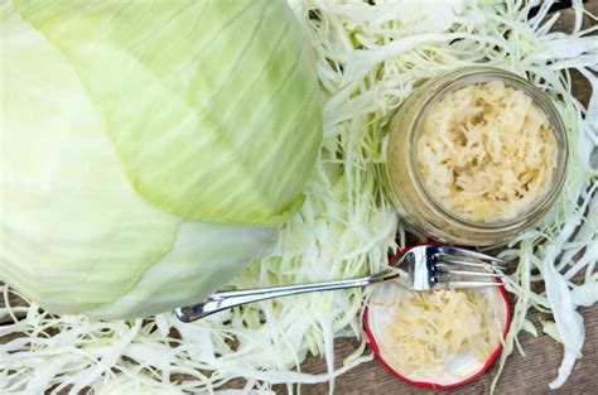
1. Find the depth of the fork handle.
73.1 centimeters
2. Work out which of the spot at pixel x=121, y=299 and the metal fork is closer to the camera.
The spot at pixel x=121, y=299
3. Along the viewing direction, how far away is the glass jar?
69.6 centimeters
4. Estimate how far from the lens the jar rim is.
70.3 centimeters
